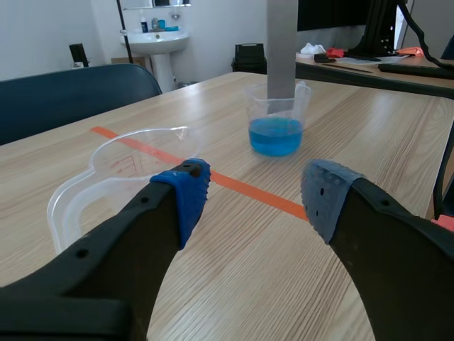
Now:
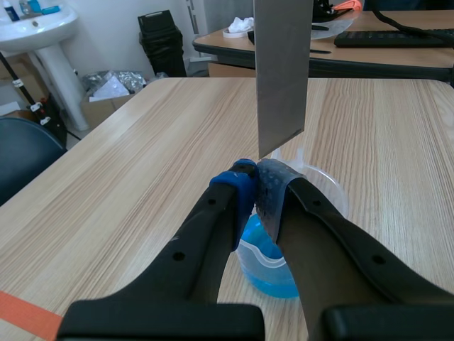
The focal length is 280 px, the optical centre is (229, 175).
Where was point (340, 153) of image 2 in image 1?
[342, 119]
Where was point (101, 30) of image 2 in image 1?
[203, 49]
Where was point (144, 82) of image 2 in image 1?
hidden
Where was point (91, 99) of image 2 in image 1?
hidden
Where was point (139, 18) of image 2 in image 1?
[236, 45]
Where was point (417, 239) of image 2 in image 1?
[365, 155]
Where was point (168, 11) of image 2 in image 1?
[262, 45]
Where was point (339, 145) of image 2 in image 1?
[344, 115]
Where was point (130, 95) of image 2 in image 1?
hidden
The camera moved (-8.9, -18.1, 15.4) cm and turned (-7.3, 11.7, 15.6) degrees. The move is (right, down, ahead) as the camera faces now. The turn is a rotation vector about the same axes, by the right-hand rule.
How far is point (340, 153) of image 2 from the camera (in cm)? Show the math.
Match in image 1: (342, 119)
Lens distortion: small
Without the rotation = (342, 119) rotated by (7.3, -11.7, -15.6) degrees = (260, 64)
Parallax in y = 64 - 153 = -89 px
Pixels from centre = 64 - 175 = -111 px
Depth = (focal length * move down - pixels from centre * move ahead) / parallax = (280 * (-18.1) - (-111) * 15.4) / (-89) = (-5068 - (-1709.4)) / (-89) = -3358.6 / (-89) = 37.7 cm
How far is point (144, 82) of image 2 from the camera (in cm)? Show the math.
Match in image 1: hidden, so can't triangulate
Estimated depth: about 212.6 cm
